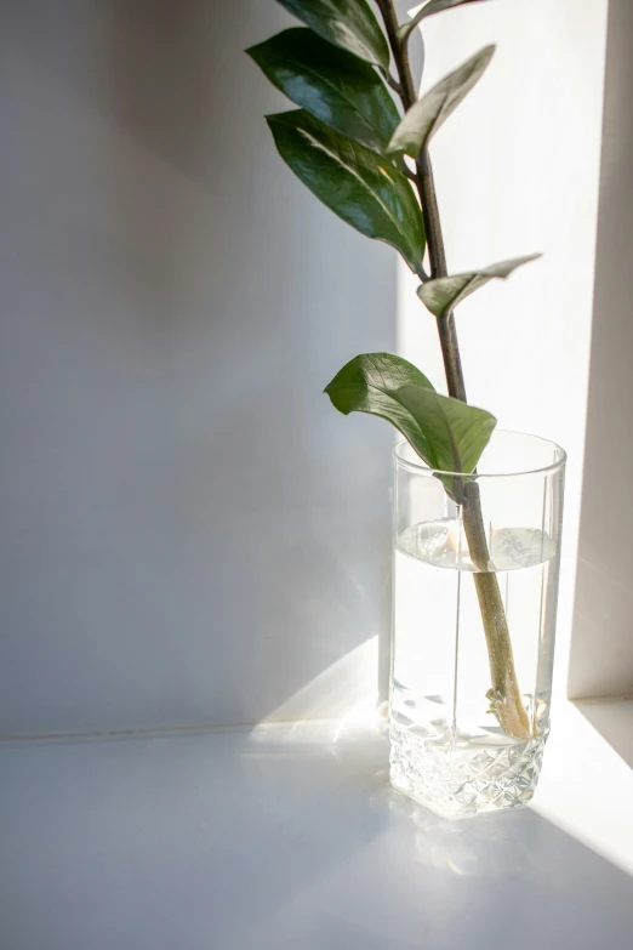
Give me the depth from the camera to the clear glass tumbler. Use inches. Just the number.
23.0
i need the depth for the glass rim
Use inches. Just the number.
20.7
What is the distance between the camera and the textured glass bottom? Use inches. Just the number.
22.1
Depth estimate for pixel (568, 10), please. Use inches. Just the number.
22.7
